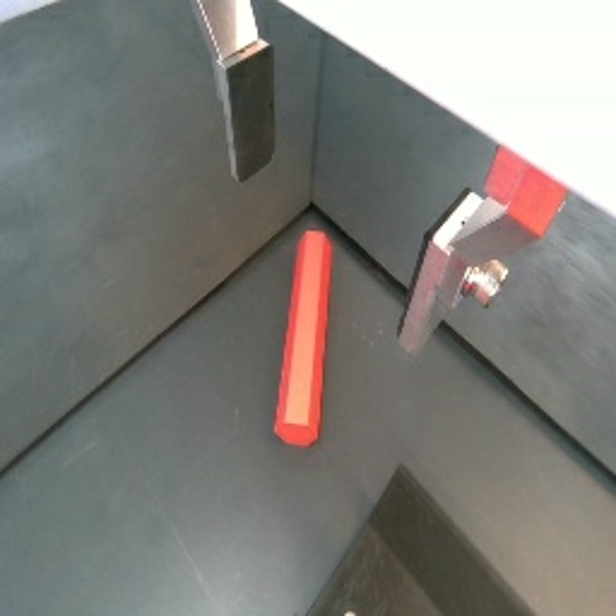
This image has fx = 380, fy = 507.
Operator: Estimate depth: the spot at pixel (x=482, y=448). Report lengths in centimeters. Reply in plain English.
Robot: Along the camera's viewing axis, the spot at pixel (x=482, y=448) is 29.3 centimeters out.
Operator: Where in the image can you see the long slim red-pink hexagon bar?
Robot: (x=304, y=338)
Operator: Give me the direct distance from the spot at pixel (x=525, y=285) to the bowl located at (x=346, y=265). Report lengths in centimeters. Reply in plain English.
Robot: No bowl in view, so I can't say.
